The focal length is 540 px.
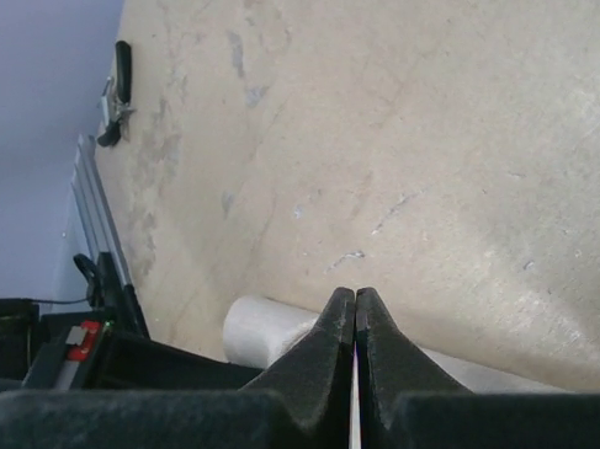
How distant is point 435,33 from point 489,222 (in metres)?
0.077

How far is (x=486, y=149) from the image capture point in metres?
0.178

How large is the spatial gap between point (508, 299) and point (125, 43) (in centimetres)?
48.4

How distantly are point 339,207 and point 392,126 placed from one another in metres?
0.048

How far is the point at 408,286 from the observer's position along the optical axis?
0.207 metres

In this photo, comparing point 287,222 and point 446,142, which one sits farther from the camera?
point 287,222

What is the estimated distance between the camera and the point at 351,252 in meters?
0.238

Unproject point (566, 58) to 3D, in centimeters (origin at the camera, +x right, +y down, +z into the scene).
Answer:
(8.0, -5.0, 15.3)

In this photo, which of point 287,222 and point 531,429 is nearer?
point 531,429

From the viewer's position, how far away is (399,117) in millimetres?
214

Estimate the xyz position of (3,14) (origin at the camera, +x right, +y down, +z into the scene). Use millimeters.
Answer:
(-301, -215, 587)

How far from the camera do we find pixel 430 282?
197 millimetres

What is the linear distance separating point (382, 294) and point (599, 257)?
94 mm

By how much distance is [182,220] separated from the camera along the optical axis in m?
0.414

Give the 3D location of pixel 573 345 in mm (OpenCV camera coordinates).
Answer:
(80, 35, 147)

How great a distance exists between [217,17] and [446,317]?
27.5 cm

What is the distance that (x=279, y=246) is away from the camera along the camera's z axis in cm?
29.3

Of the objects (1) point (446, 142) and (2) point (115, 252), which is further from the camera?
(2) point (115, 252)

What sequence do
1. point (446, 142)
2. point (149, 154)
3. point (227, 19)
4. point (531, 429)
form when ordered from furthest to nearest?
point (149, 154), point (227, 19), point (446, 142), point (531, 429)

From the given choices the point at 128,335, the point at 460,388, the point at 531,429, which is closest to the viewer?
the point at 531,429

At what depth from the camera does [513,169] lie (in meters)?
0.167

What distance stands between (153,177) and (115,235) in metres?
0.135

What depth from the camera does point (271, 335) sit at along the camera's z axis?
261 mm
